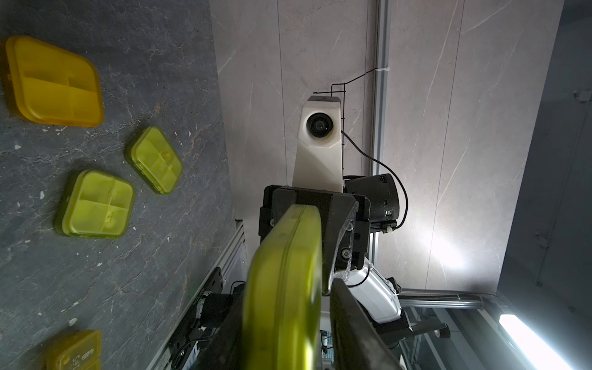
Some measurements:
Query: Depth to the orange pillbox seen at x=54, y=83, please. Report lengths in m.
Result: ~0.199 m
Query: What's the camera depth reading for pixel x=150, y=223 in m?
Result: ~0.337 m
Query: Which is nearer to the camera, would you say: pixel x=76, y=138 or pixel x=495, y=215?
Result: Pixel x=76, y=138
